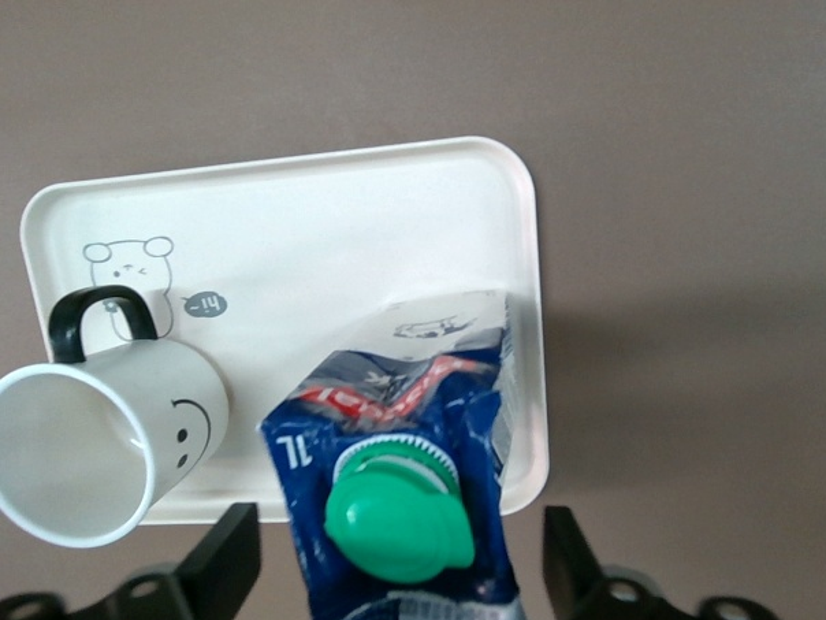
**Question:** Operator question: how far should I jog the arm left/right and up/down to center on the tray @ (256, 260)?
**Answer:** 3.9 inches to the left and 3.3 inches up, roughly.

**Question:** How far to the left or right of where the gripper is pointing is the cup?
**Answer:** Estimate: 7.7 inches to the left.

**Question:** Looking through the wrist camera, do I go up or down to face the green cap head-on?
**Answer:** Move the hand up.

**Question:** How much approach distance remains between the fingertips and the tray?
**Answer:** 6.5 inches along the approach axis.

